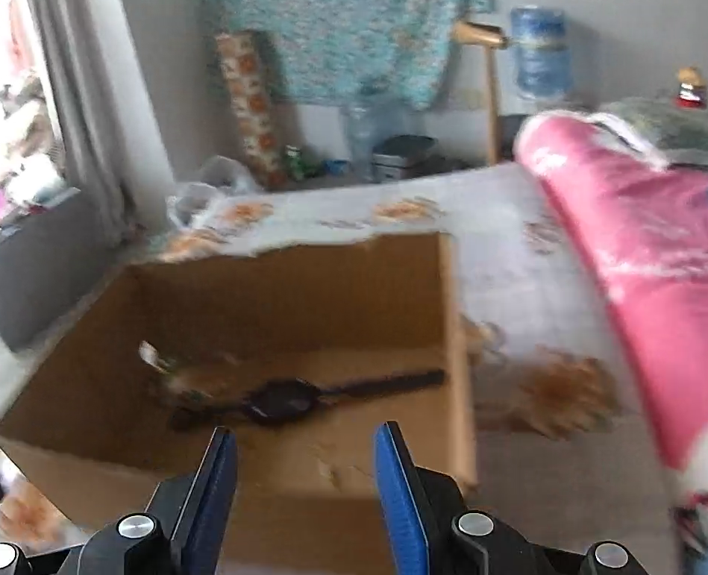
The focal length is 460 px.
From the lens, point (447, 144) is about 209.1 centimeters away.
The picture puts point (489, 369) at a depth of 36.9 centimeters.
The distance between the lens and point (386, 185) is 76.5 centimeters.
The camera is separated from point (407, 338) by 39.9 centimeters.
Point (176, 133) appears at a camera distance of 182.9 centimeters.
Point (400, 73) appears at a camera distance of 195.3 centimeters.
Taking depth into account, point (447, 144) and point (512, 159) are 112.5 centimeters apart.
